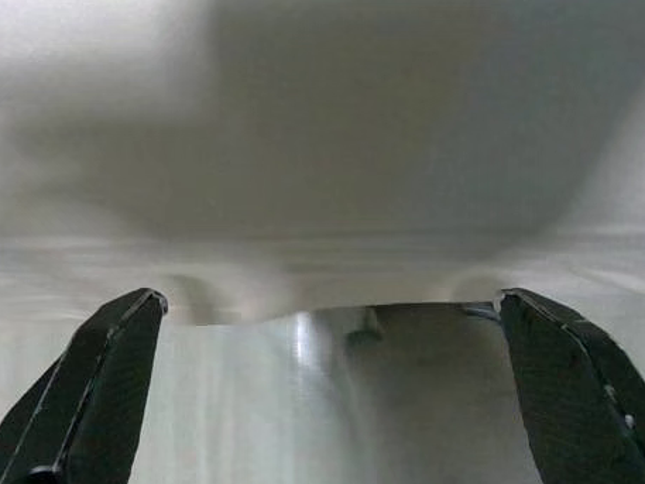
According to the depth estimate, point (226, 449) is 48.8cm from the camera.
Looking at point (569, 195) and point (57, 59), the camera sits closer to point (57, 59).
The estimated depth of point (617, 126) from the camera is 8.6cm.
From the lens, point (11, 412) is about 7.3cm away.
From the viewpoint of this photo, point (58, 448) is 6.8cm away.
